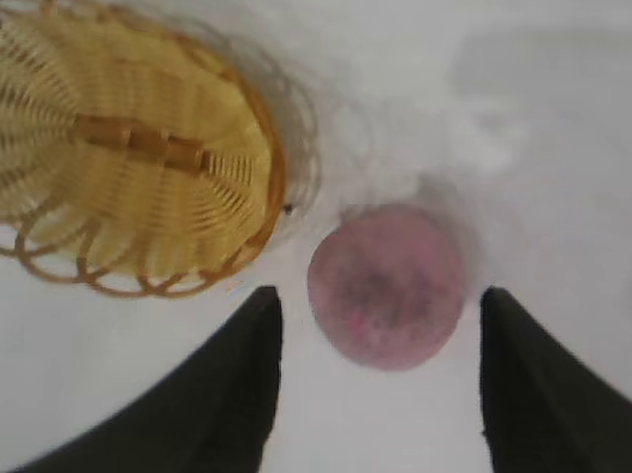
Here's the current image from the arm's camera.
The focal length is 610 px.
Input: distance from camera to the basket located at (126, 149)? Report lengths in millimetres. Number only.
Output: 277
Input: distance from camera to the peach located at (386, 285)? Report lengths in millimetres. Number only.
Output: 212
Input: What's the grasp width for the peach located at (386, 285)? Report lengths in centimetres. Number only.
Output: 6.4
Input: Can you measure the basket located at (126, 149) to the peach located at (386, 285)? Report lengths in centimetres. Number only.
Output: 14.2
